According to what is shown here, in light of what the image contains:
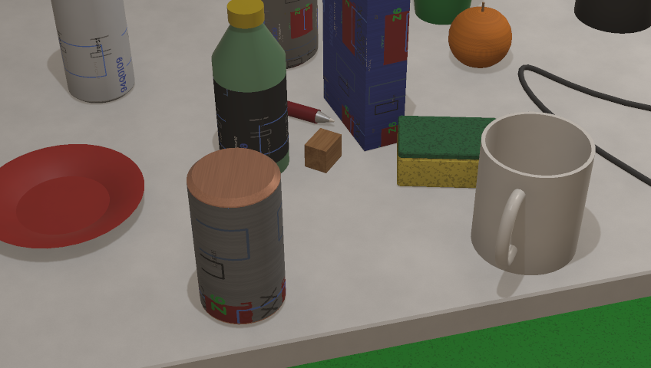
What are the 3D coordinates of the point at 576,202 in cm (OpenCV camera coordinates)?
(19.0, 1.4, 76.9)

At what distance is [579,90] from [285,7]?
0.301m

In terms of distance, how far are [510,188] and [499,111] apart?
239 millimetres

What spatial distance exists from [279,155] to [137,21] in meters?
0.325

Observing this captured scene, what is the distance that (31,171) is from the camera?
895 mm

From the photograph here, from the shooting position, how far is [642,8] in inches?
42.59

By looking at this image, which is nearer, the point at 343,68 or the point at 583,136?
the point at 583,136

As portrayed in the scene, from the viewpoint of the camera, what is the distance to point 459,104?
992 mm

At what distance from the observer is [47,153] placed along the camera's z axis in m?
0.908

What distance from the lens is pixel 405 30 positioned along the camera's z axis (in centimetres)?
86.9

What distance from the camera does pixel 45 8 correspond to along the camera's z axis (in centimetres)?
115.1

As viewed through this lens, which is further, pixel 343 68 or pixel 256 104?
pixel 343 68

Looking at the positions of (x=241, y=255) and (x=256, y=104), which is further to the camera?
(x=256, y=104)

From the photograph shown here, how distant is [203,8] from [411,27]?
23.7cm

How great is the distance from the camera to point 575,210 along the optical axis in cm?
77.4

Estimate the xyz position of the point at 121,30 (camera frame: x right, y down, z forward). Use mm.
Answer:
(-194, -146, 967)

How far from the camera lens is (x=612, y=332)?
67.43 inches
